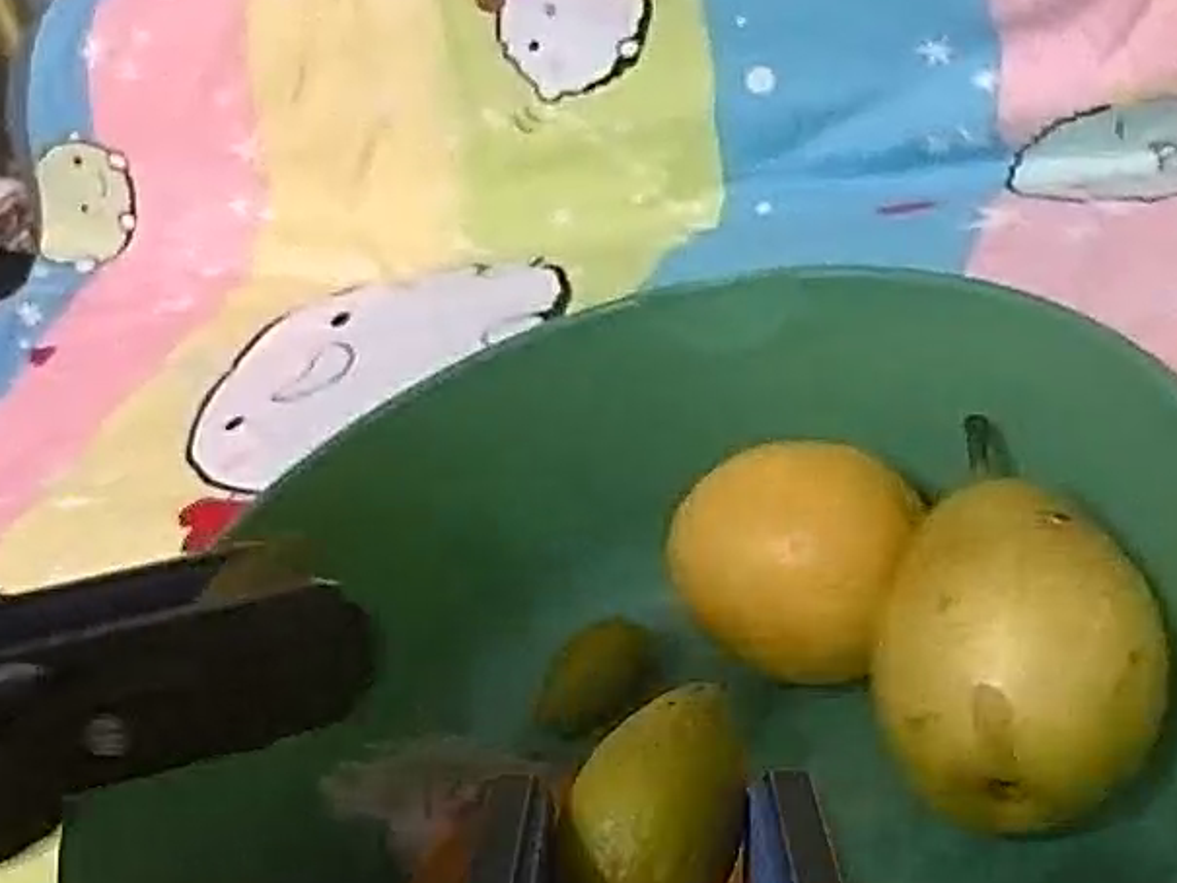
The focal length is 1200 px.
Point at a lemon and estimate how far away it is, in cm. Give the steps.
Pixel: (788, 543)
Opposite edges: (747, 662), (823, 442)
Span in pixels = sqrt((823 - 747)**2 + (662 - 442)**2) = 233 px
Physical span ~ 4.9 cm
Distance = focal length * physical span / span in pixels = 1200 * 4.9 / 233 = 25.2 cm
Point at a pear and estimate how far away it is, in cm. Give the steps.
Pixel: (1026, 648)
Opposite edges: (899, 761), (1107, 537)
Span in pixels = sqrt((1107 - 899)**2 + (761 - 537)**2) = 306 px
Physical span ~ 5.3 cm
Distance = focal length * physical span / span in pixels = 1200 * 5.3 / 306 = 20.8 cm
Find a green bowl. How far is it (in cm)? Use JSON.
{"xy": [497, 508], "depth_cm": 28.0}
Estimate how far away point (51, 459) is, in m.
0.503
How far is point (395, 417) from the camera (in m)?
0.266
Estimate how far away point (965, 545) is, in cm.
20.7
